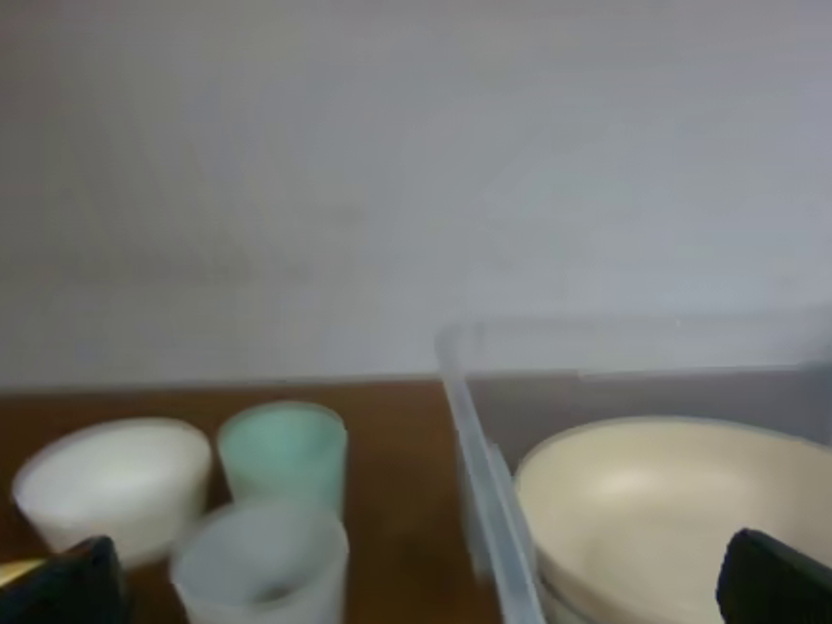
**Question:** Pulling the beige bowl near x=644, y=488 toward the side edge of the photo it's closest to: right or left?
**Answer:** right

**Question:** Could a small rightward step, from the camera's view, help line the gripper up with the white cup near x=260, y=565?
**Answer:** no

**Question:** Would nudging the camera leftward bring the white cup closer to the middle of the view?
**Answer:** yes

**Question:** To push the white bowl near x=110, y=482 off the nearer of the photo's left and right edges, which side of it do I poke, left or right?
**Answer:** right

